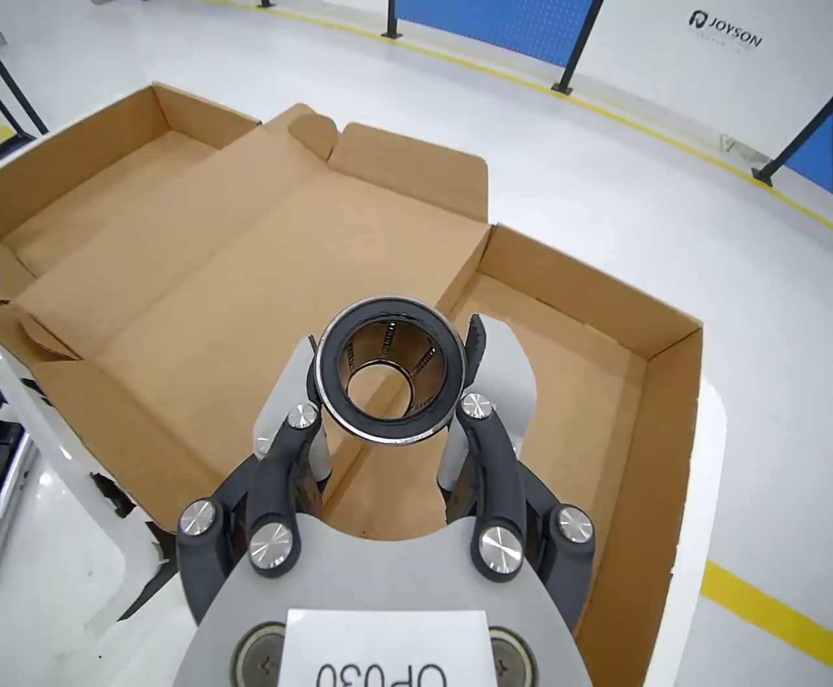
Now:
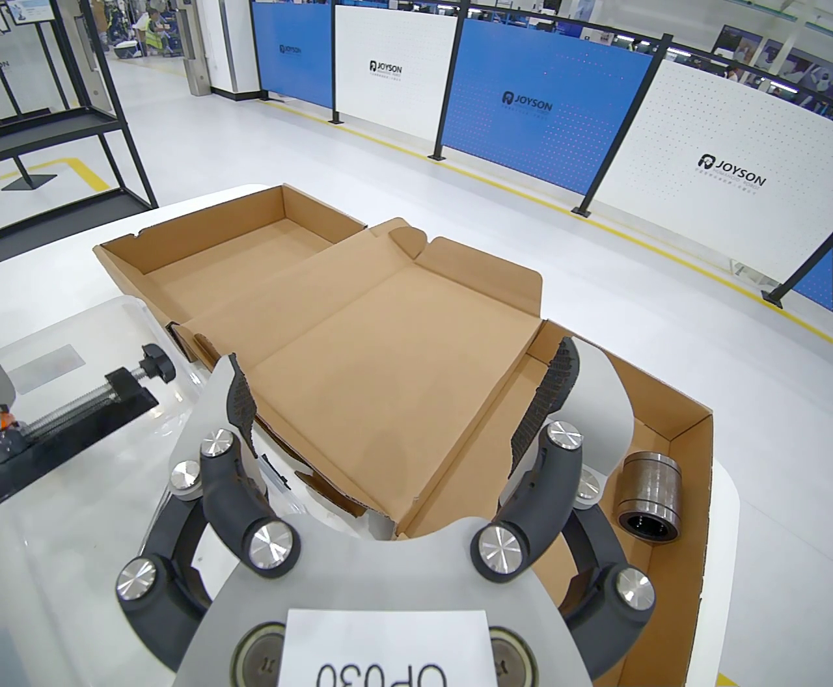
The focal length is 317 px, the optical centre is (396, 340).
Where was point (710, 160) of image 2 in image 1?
[702, 17]
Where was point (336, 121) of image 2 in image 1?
[266, 4]
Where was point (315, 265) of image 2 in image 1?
[186, 186]
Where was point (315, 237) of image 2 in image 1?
[207, 149]
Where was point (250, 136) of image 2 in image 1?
[162, 39]
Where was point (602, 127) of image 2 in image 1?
out of view
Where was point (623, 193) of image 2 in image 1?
[607, 62]
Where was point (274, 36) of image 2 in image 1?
out of view
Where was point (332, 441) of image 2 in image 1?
[209, 423]
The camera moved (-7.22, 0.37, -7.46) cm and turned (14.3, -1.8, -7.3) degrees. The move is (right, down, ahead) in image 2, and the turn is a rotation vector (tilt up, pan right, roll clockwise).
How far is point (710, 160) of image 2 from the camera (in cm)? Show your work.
Same point in image 1: (702, 17)
Lens distortion: too large to triangulate
Depth by eye ≈ 177.1 cm
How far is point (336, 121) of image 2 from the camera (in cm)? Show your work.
Same point in image 1: (266, 4)
Lens distortion: too large to triangulate
Depth by eye ≈ 325.2 cm
